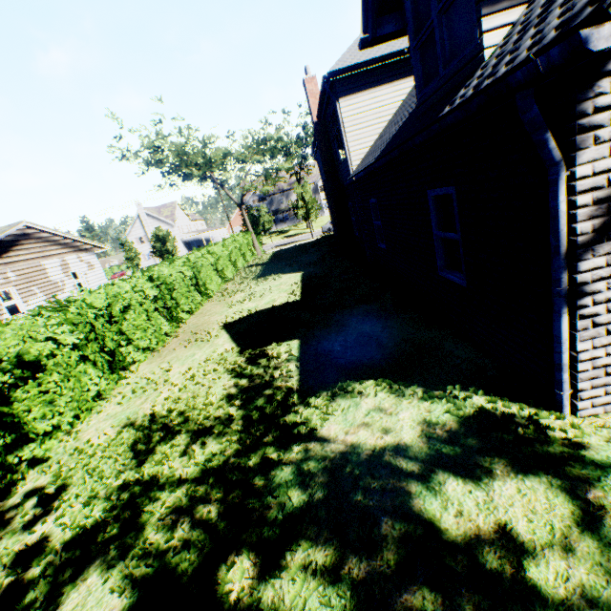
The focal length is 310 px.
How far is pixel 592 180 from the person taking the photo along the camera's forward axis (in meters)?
2.55

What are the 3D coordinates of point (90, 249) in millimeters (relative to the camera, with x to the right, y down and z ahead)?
(-15470, -4013, 21953)

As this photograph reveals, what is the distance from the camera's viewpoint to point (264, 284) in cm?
1518

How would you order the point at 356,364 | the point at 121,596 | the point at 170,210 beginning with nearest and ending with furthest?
the point at 121,596 → the point at 356,364 → the point at 170,210

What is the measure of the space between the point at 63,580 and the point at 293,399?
3280 mm

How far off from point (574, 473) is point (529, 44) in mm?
3538

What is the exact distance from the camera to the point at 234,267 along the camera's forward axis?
71.2 ft

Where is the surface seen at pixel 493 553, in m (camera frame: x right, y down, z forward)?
(1.30, 1.71, 2.11)

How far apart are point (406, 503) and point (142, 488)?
11.2 ft

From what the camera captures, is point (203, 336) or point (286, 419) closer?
point (286, 419)

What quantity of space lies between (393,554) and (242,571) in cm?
125

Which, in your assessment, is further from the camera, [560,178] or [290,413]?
[290,413]

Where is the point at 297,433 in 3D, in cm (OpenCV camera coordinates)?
(-11, 174, 415)

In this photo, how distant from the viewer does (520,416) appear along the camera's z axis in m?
3.34

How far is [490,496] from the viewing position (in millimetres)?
2443

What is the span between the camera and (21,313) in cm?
2350

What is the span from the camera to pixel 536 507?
89.8 inches

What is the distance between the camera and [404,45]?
10.5 m

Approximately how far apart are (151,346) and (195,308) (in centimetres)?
432

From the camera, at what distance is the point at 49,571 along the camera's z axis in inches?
125

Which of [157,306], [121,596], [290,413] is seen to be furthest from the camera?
[157,306]

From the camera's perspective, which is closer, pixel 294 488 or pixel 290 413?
pixel 294 488

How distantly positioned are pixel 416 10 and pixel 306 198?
3312 centimetres
